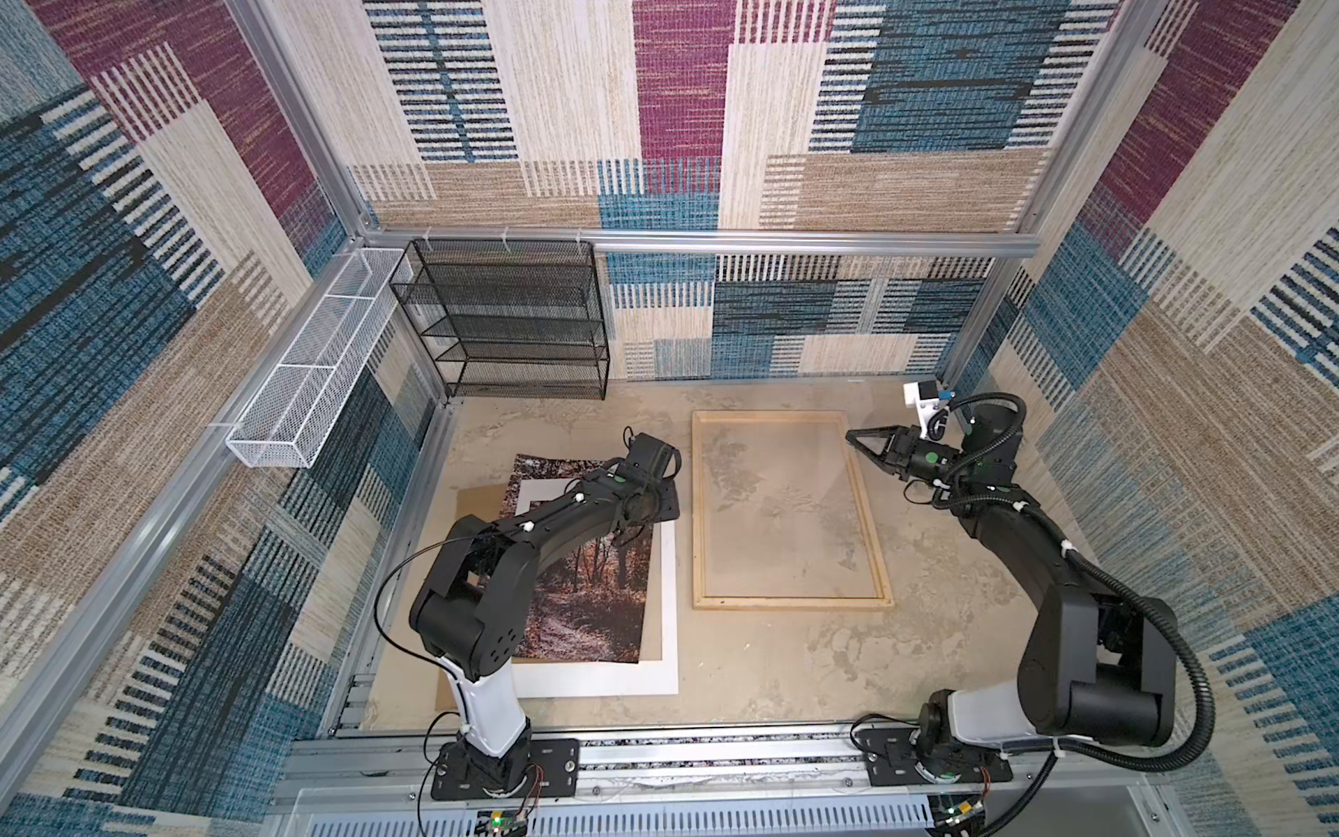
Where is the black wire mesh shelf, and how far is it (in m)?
(501, 319), 1.127 m
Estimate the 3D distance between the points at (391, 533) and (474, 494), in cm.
18.5
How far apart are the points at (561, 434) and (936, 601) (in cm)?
79.0
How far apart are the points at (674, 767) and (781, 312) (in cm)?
86.7
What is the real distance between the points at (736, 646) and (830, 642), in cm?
15.6
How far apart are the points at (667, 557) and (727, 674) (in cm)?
22.4
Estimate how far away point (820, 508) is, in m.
1.019
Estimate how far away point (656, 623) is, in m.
0.883
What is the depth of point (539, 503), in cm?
102.4
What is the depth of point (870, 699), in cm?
81.0
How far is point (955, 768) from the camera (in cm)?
69.4
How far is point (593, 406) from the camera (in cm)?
119.3
